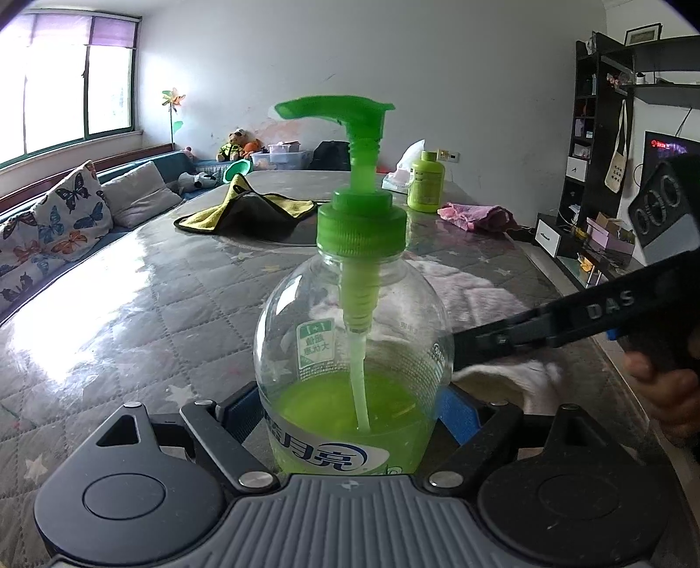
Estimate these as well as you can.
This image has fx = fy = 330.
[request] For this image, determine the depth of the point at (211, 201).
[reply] 656 millimeters from the camera.
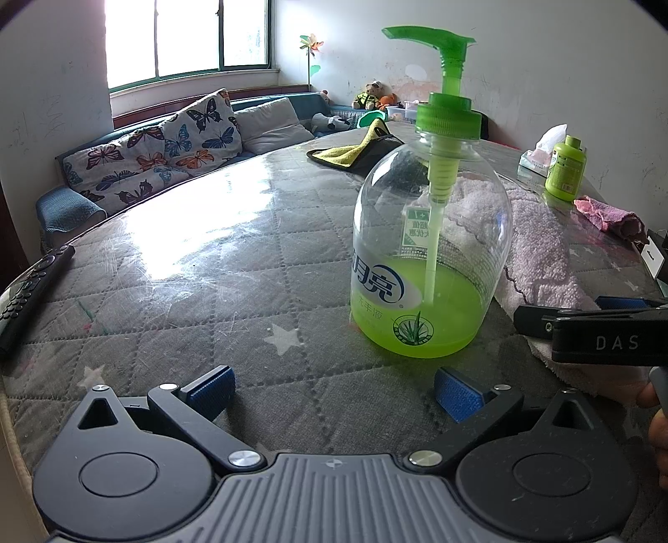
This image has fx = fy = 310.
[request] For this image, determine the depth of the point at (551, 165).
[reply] 417 millimeters from the camera.
